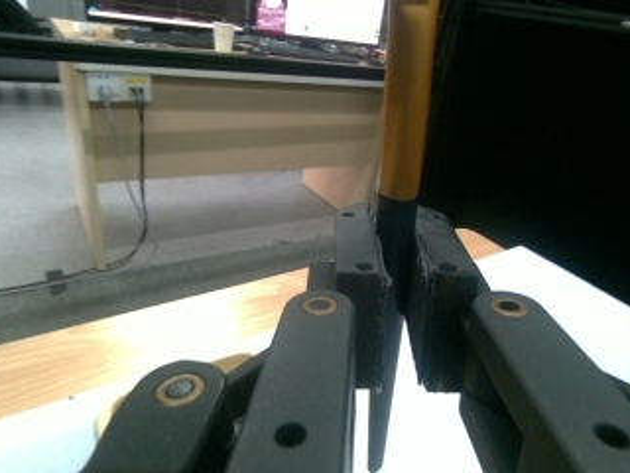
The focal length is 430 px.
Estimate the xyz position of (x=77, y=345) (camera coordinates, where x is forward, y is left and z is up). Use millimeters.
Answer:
(389, 208, -96)

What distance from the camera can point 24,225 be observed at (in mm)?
1819

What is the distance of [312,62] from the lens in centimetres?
130.6

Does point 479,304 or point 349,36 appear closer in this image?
point 479,304

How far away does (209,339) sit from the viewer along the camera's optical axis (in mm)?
410

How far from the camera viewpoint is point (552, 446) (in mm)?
48

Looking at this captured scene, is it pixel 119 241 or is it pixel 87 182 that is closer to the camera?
pixel 87 182

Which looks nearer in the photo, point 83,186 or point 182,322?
point 182,322

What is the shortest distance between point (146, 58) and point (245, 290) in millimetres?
842

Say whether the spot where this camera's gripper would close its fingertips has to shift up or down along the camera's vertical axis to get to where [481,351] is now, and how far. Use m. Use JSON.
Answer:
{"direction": "down", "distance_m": 0.017}

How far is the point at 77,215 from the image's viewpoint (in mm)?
1937

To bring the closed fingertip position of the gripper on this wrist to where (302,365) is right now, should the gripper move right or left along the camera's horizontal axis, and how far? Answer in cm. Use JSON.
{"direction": "left", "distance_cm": 1.9}

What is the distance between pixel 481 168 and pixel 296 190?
4.309 feet

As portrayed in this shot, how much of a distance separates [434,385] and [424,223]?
0.121 feet

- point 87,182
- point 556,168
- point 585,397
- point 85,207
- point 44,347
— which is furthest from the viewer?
point 85,207

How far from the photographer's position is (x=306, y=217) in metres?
2.145

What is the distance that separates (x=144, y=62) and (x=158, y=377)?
1.178m

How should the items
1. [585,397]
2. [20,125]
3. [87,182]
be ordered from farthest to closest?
1. [20,125]
2. [87,182]
3. [585,397]

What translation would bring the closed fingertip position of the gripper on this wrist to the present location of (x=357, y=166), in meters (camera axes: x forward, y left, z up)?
(1.885, -0.184, 0.329)

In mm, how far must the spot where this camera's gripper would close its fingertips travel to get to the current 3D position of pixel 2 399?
358

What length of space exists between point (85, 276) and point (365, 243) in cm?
169.4

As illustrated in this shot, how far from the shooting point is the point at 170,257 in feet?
5.654

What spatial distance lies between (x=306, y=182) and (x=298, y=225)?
518 millimetres

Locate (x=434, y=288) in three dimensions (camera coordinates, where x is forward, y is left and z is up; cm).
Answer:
(7.9, -2.2, -1.0)

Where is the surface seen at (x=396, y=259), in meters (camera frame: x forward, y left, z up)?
(0.095, -0.018, -0.005)

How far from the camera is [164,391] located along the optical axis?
60 mm

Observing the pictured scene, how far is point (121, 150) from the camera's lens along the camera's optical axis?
1.436 m
